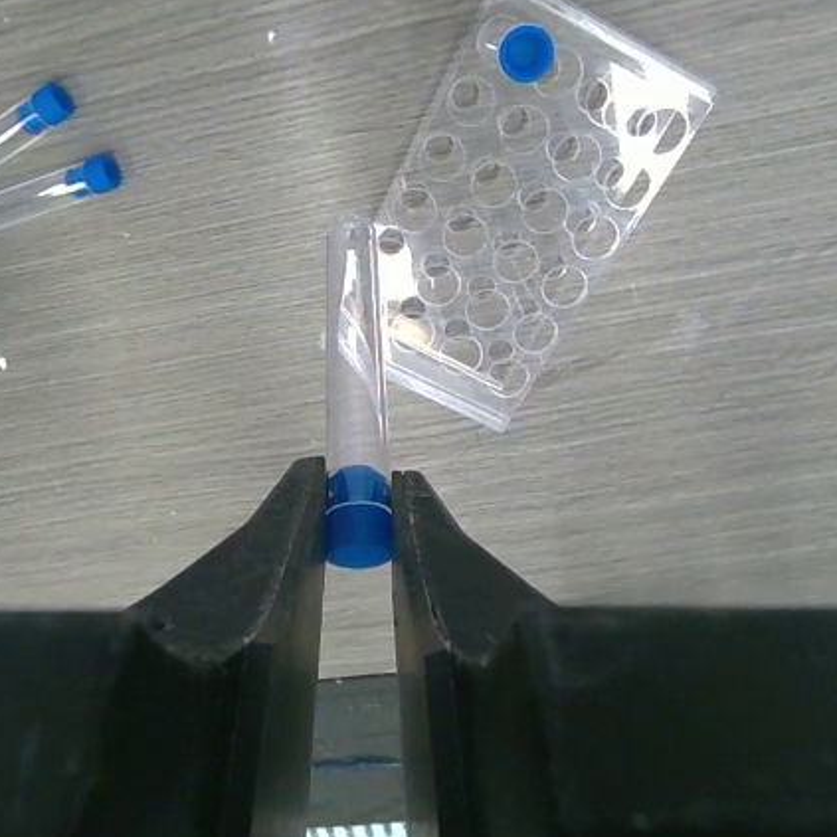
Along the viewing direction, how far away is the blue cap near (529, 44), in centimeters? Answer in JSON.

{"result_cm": 18.0}

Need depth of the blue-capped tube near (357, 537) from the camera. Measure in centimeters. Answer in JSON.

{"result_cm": 13.5}

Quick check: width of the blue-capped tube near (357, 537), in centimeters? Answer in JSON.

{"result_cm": 1.1}

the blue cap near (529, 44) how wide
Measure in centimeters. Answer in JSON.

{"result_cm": 1.2}

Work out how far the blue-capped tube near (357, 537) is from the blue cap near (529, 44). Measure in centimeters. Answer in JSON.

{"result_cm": 12.2}

